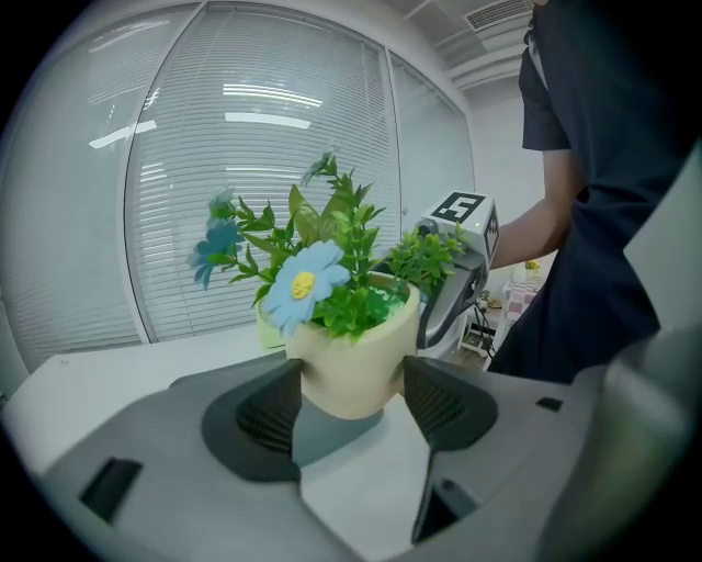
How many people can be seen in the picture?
One
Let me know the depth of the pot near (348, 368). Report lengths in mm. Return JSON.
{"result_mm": 78}
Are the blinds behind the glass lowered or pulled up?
Lowered
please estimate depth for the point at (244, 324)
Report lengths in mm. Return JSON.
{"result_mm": 467}
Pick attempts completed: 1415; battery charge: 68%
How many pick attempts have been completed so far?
1415 pick attempts
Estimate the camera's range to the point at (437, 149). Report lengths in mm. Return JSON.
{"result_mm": 768}
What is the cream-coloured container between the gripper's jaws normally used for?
Holding plants or flowers
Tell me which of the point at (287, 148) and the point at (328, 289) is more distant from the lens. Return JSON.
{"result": "point at (287, 148)"}
